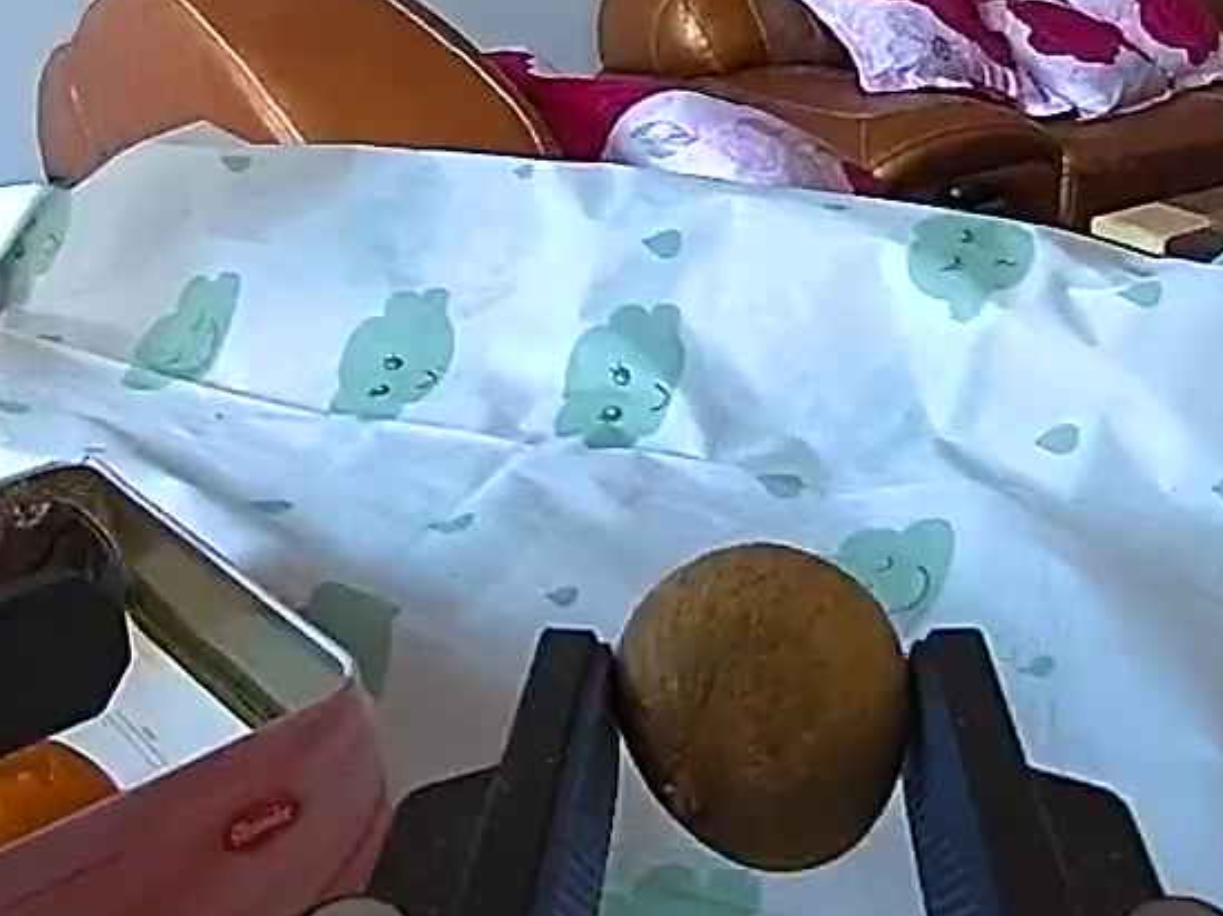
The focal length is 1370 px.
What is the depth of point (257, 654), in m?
0.295
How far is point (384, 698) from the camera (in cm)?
31.3
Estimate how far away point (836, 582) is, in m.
0.119
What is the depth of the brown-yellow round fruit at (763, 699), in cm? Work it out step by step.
True size ≈ 2.9 cm
Endpoints: (754, 545), (775, 870)
Apparent size = √((775 - 754)² + (870 - 545)²) = 326 px
Depth = focal length × true size / apparent size = 1370 × 2.9 / 326 = 12.2 cm
